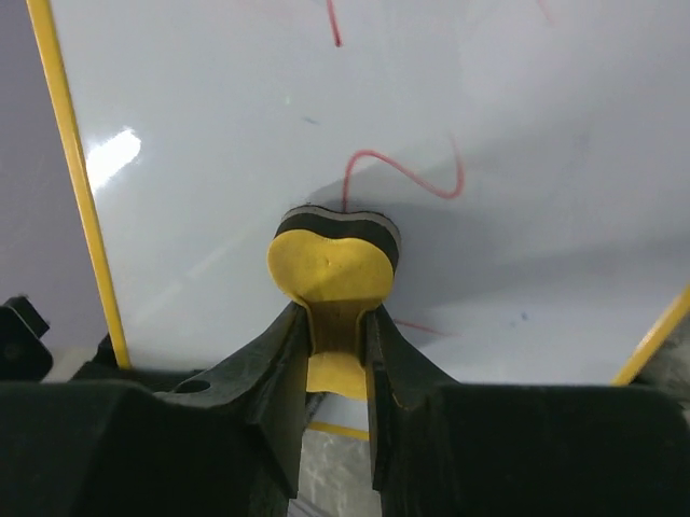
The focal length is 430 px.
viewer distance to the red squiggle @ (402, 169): 12.9cm
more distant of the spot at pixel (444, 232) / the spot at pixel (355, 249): the spot at pixel (444, 232)
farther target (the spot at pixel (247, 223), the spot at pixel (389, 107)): the spot at pixel (247, 223)
